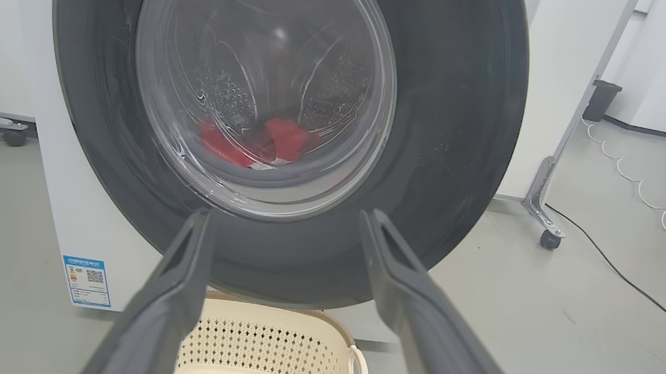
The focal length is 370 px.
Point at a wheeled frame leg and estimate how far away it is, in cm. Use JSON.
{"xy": [553, 236], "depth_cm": 101.7}
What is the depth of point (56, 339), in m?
0.544
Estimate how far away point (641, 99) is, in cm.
236.0
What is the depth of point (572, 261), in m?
1.019
